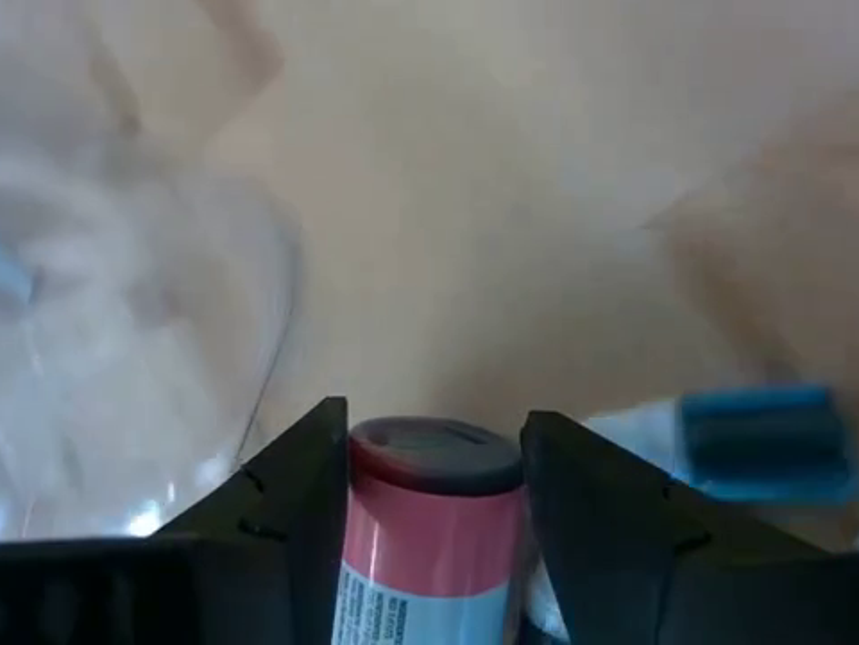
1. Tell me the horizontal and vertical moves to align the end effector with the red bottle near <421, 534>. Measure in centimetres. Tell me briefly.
0.5 centimetres left and 0.9 centimetres down to line up with the red bottle near <421, 534>.
